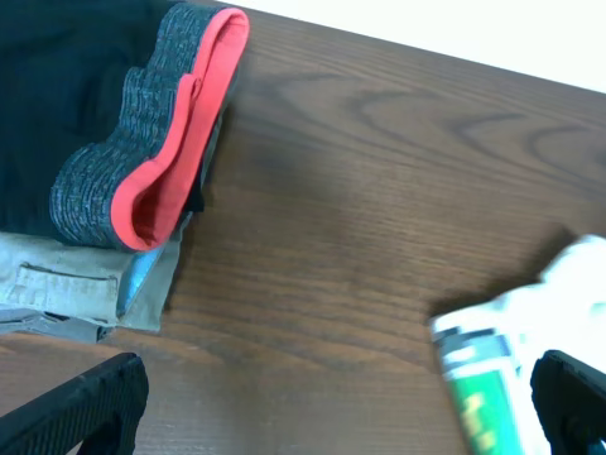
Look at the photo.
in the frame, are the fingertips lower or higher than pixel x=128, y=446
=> higher
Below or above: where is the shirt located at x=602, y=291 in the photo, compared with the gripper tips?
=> above
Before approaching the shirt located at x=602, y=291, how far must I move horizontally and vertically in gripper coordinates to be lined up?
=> right by 0.235 m, then down by 0.140 m
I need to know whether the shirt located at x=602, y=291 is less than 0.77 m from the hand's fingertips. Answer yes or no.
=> yes
